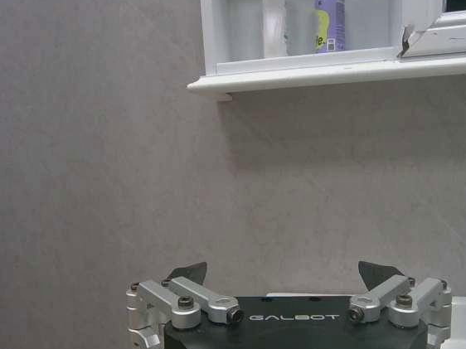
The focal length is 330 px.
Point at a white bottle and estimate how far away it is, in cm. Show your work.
Pixel: (275, 36)
Endpoints: (263, 24), (285, 23)
Size in pixels = √((285 - 263)² + (24 - 23)²) = 22 px
Actual size ≈ 3.3 cm
Depth = focal length · actual size / size in pixels = 330 · 3.3 / 22 = 49.5 cm
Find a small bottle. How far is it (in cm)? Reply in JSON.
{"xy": [336, 37], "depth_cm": 47.2}
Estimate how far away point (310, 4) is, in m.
0.527
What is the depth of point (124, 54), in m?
0.595
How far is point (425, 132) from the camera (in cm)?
52.6
